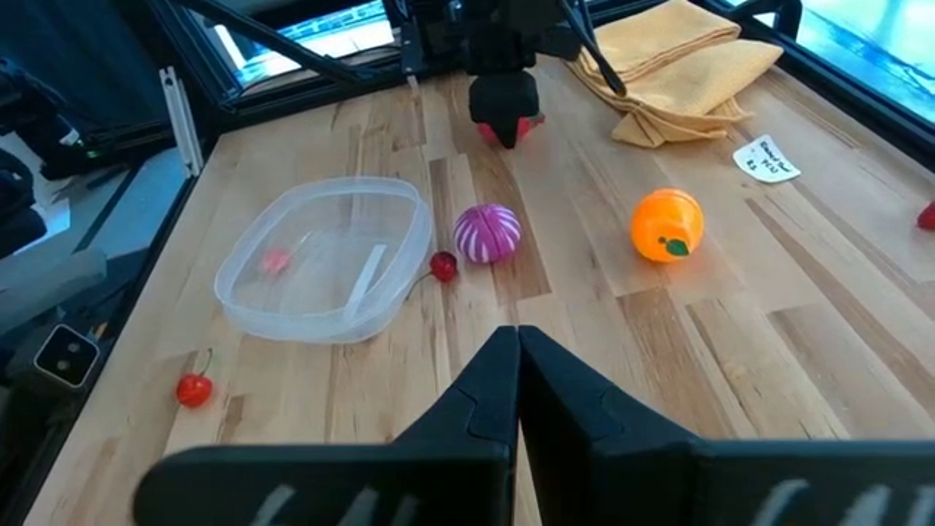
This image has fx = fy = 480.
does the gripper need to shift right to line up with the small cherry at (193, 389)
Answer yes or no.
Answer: No
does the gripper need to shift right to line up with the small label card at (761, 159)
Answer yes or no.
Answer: Yes
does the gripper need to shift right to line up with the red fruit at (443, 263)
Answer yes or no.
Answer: No
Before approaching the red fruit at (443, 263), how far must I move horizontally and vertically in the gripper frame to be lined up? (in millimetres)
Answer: 39 millimetres left; 86 millimetres down
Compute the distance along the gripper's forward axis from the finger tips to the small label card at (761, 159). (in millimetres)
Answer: 345 millimetres
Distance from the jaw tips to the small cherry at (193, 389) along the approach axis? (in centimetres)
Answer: 21.1 centimetres
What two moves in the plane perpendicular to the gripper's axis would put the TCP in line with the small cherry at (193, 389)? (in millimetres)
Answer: 229 millimetres left; 162 millimetres down
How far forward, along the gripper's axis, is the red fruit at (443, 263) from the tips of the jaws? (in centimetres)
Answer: 28.4 centimetres
